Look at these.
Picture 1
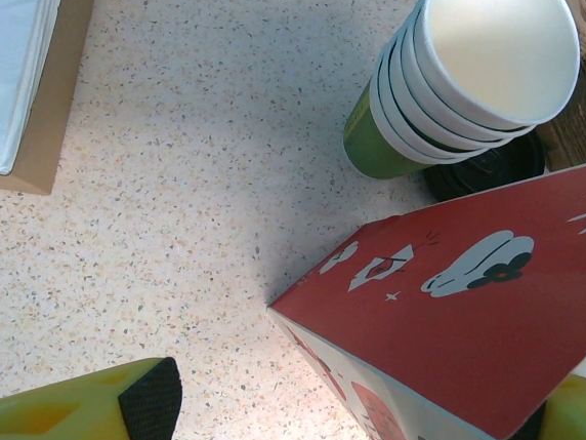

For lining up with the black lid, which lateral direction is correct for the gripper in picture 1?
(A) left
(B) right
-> B
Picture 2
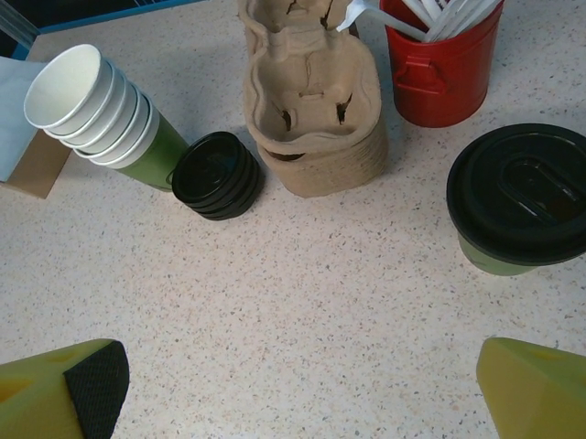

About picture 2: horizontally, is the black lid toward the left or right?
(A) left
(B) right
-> B
